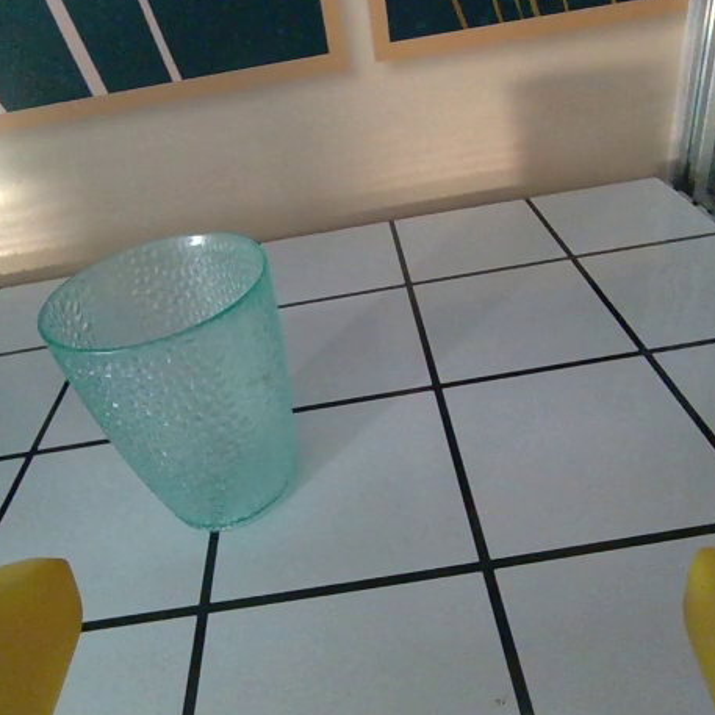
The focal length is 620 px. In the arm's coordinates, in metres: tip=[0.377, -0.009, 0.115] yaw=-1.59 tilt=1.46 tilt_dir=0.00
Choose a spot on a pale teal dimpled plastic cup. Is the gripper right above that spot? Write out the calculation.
Pale teal dimpled plastic cup: pixel (177, 384)
Spot straight below the gripper: below the picture
Gap right in the picture ≈ -0.062 m
Gap up in the picture ≈ 0.093 m
Picture right, in the arm's axes = (cos(yaw), sin(yaw)) = (cos(-1.59), sin(-1.59)) = (-0.019, -1.000)
Picture up, in the arm's axes = (-sin(yaw), cos(yaw)) = (1.000, -0.019)
Move = gap right · picture right + gap up · picture up = -0.062 · (-0.019, -1.000) + 0.093 · (1.000, -0.019) = (0.094, 0.060) m
New position = tip + move = (0.377, -0.009) + (0.094, 0.060) = (0.471, 0.051) m
Length of the move = √(0.094² + 0.060²) = 0.112 m
Lined up (within 0.02 m)? 0.112 ≥ 0.02, so no
